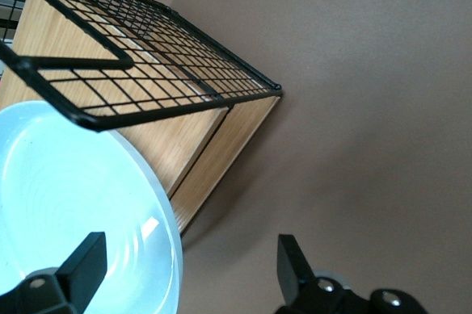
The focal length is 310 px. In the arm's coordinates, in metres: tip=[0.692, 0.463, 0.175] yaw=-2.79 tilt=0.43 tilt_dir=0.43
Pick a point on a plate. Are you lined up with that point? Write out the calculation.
Plate: at (50, 181)
Going straight down, the gripper lands at: (274, 163)
Gap right in the image ≈ -0.116 m
Gap up in the image ≈ 0.018 m, ignoring height (the point only appears below the landing spot because of the viewpoint)
Image right, in the arm's axes = (cos(yaw), sin(yaw)) = (cos(-2.79), sin(-2.79)) = (-0.939, -0.344)
Image up, in the arm's axes = (-sin(yaw), cos(yaw)) = (0.344, -0.939)
Move = gap right * image right + gap up * image up = -0.116 * (-0.939, -0.344) + 0.018 * (0.344, -0.939) = (0.115, 0.023) m
Goal = tip + move = (0.692, 0.463) + (0.115, 0.023) = (0.807, 0.486) m
Distance to move = sqrt(0.115^2 + 0.023^2) = 0.117 m
Lined up (within 0.02 m)? 0.117 >= 0.02, so no
